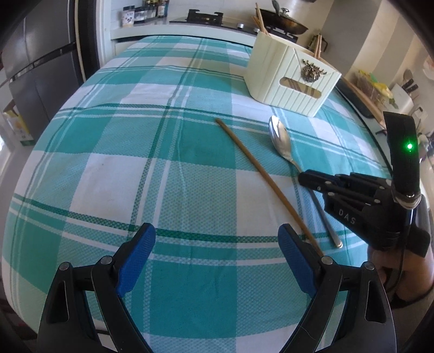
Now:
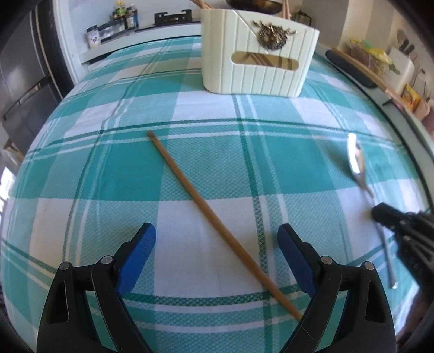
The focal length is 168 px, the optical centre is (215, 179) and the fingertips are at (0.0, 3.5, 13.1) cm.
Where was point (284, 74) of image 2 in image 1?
[309, 99]
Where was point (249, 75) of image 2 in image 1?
[286, 95]
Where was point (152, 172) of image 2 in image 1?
[226, 148]
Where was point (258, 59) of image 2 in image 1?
[293, 84]
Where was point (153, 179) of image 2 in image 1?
[228, 153]
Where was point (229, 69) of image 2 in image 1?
[275, 88]
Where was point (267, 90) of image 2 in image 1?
[295, 108]
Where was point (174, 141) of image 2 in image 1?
[238, 131]
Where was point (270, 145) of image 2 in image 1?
[298, 148]
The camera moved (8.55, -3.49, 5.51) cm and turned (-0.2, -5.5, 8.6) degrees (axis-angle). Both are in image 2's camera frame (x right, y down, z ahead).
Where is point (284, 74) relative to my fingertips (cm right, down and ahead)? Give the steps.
In image 1: (309, 99)
Lens distortion: too large to triangulate
Depth by eye ~ 19.0 cm
Right of the camera ~ 9.8 cm
Down from the camera ~ -15.0 cm
From the fingertips = (right, down, depth) - fingertips = (9.8, -15.0, 19.0) - (0.0, 3.5, 13.1) = (9.8, -18.5, 5.9) cm
Between the fingers? no
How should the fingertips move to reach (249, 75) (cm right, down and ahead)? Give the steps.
In image 1: (286, 95)
Lens distortion: too large to triangulate
Depth by eye ~ 19.2 cm
Right of the camera ~ 4.5 cm
Down from the camera ~ -14.1 cm
From the fingertips = (right, down, depth) - fingertips = (4.5, -14.1, 19.2) - (0.0, 3.5, 13.1) = (4.5, -17.6, 6.1) cm
Between the fingers? no
